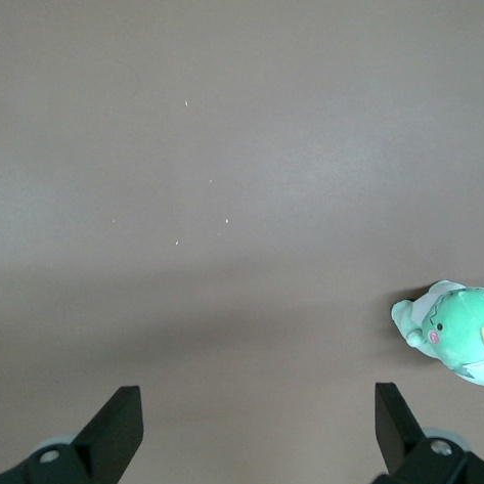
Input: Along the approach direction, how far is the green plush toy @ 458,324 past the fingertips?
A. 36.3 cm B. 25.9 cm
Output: B. 25.9 cm
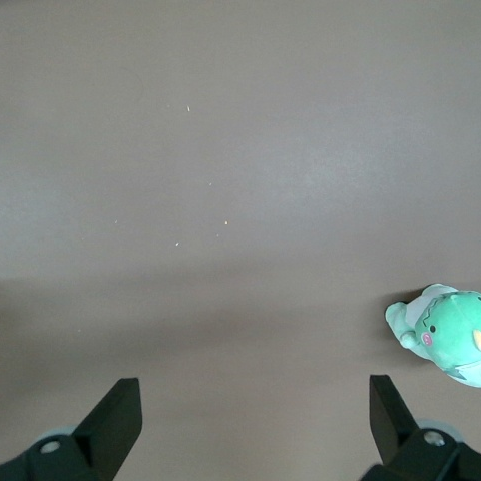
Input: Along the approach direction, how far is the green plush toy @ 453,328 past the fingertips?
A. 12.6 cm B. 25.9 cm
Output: B. 25.9 cm
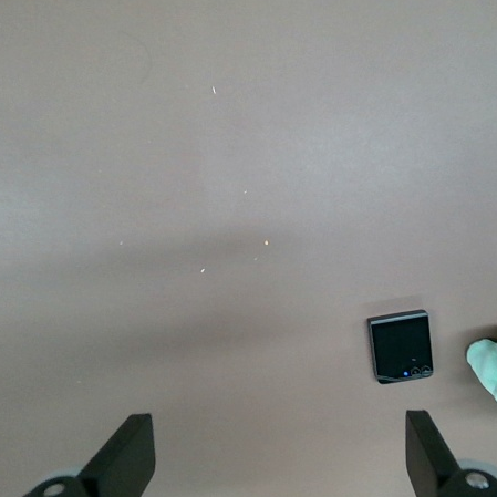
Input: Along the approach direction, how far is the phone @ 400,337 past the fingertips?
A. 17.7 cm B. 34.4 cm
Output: B. 34.4 cm
